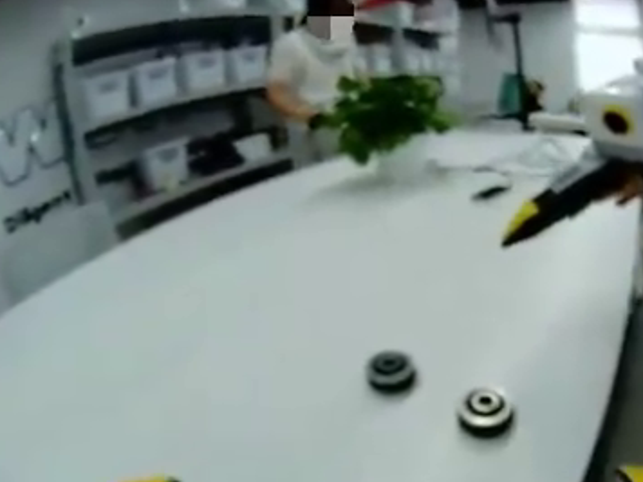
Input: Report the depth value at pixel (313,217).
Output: 84.5 cm, roughly.
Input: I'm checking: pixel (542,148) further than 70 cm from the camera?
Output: Yes
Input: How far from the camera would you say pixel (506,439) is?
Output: 22.5 cm or so.
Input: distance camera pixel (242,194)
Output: Maybe 131.4 cm.
